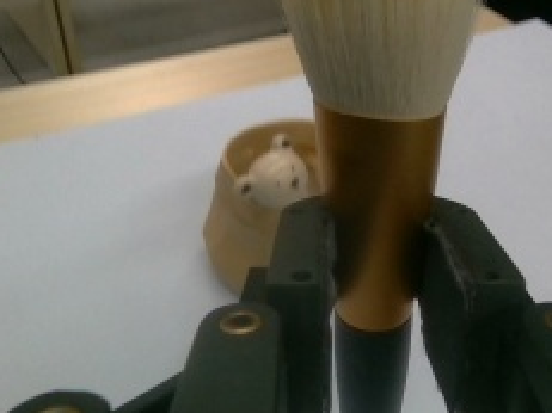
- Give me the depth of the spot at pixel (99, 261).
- Around 0.312m.
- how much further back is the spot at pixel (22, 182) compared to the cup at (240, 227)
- The spot at pixel (22, 182) is farther by 0.082m.
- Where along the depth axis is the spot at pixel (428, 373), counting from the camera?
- It's about 0.278m away.
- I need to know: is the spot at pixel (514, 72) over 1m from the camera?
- No.
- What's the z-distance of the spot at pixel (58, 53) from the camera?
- I'd say 1.558m.
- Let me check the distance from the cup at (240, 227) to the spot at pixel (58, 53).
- roughly 1.494m
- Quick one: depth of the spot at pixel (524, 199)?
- Close to 0.390m.
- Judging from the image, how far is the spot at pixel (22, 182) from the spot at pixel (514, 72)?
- Looks like 0.476m.
